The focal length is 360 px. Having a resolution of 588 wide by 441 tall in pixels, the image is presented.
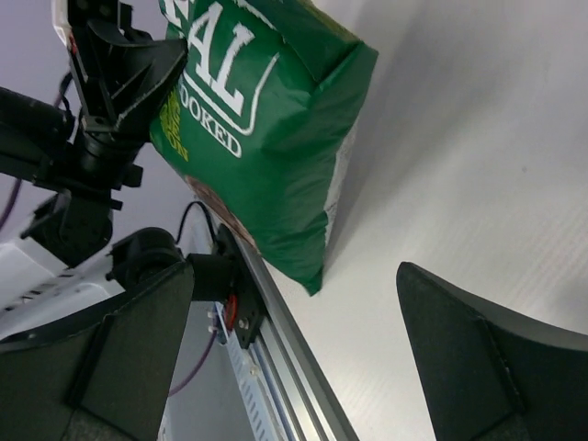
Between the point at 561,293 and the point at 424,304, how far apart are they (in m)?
0.09

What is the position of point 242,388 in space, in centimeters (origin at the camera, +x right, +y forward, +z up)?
(-6.8, 43.7, -20.0)

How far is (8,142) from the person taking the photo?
0.985 feet

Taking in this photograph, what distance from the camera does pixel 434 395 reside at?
0.360ft

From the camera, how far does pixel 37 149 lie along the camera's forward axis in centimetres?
31.0

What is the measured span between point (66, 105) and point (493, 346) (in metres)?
0.38

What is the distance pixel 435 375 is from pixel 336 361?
0.643ft

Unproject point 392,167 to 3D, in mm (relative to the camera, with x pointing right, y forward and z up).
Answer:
(70, 265, 42)

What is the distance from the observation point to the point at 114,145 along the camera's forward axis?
309 millimetres

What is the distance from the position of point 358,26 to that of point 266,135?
0.693ft

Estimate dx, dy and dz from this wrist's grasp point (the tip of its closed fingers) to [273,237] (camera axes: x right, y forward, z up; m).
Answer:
(-0.014, 0.091, 0.011)

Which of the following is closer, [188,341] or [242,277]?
[242,277]

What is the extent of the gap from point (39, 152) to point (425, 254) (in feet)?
1.08

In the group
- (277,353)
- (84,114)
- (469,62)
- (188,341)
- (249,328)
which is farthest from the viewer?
(188,341)

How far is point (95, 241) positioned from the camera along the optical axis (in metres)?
0.36

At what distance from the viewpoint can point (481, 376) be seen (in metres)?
0.08

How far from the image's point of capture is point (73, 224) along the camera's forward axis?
34.2cm

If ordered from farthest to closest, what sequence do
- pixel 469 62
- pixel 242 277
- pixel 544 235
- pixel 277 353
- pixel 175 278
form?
1. pixel 242 277
2. pixel 277 353
3. pixel 469 62
4. pixel 544 235
5. pixel 175 278

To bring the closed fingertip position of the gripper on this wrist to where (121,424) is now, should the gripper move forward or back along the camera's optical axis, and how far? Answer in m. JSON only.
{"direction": "back", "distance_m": 0.058}

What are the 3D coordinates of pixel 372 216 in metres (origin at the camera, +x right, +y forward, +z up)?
(0.058, 0.278, 0.006)

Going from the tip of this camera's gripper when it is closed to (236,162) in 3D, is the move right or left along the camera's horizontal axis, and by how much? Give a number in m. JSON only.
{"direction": "left", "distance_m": 0.032}

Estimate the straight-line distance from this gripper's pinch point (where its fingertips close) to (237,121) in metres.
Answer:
0.09

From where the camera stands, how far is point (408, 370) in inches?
9.11

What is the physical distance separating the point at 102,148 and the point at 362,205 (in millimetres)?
229

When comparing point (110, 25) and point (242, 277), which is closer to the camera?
point (110, 25)

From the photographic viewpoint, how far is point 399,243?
251 millimetres

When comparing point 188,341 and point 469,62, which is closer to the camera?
point 469,62
